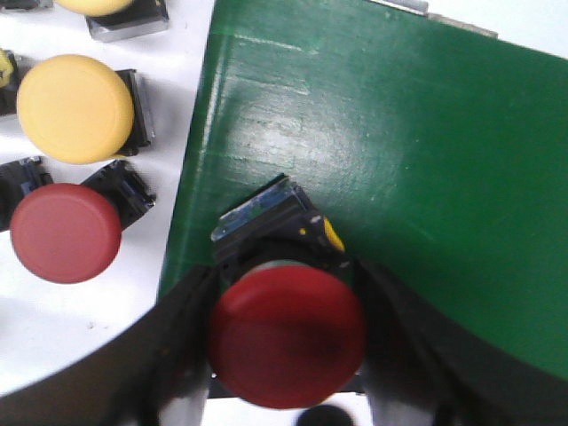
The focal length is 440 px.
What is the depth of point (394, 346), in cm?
9.1
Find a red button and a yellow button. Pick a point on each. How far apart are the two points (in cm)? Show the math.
Red button: at (66, 230), depth ≈ 16.1 cm
Yellow button: at (75, 106), depth ≈ 15.7 cm
Offset across the image ≈ 4.5 cm
Depth offset = 16.1 - 15.7 = 0.4 cm
Distance = √(offset across the image² + depth offset²) = √(4.5² + 0.4²) = 4.5 cm
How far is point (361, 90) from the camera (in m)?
0.174
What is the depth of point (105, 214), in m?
0.163
